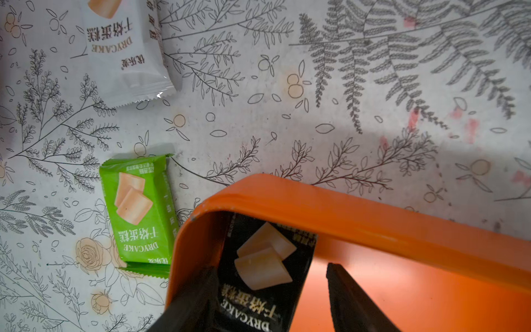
### Determine whether the white packet seen at (122, 31) is within 21 cm of the end-effector fingertips. (yes/no)
yes

### tool tip to the black packet seen at (249, 310), distance please
The gap is 1.8 cm.

### vertical gripper-frame offset to the green packet seen at (137, 191)?
It's 2.0 cm up.

### How far past the fingertips, in the pointing direction, is the green packet seen at (137, 191)?
It's 3.8 cm.

### In this picture, the green packet seen at (137, 191) is left of the gripper or right?
The answer is left.

